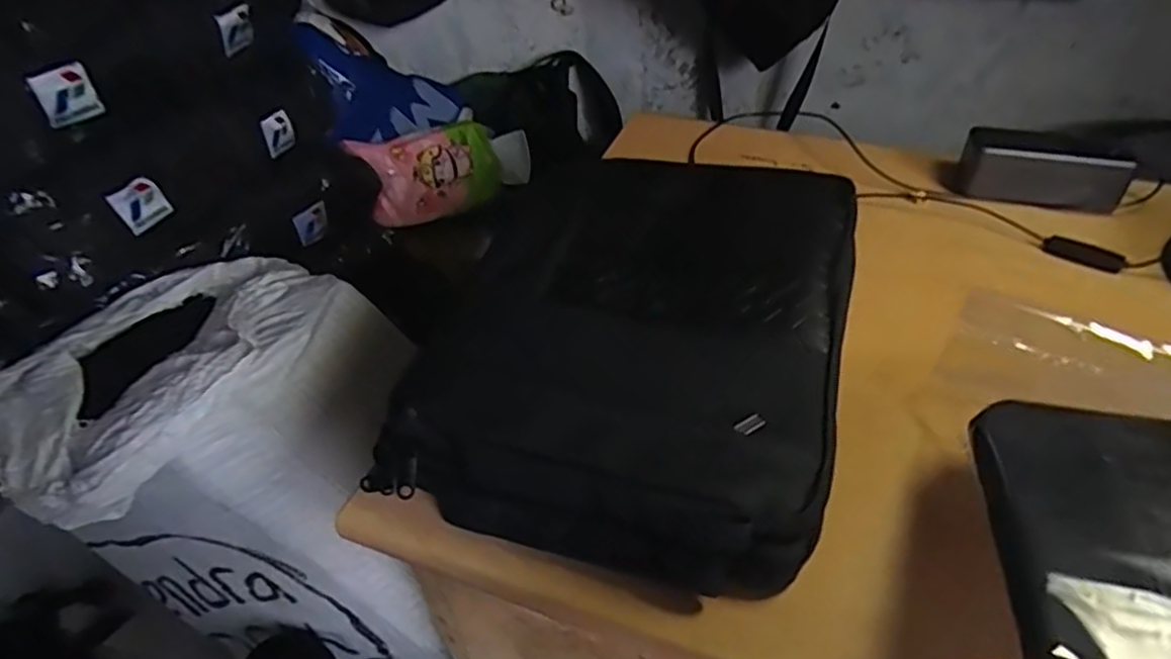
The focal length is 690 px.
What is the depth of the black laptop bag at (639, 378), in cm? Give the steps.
Edges: (361, 480), (831, 477)
Real size ≈ 34.6 cm
Apparent size = √((831 - 361)² + (480 - 477)²) = 470 px
Distance from the camera = focal length · real size / apparent size = 690 · 34.6 / 470 = 50.8 cm
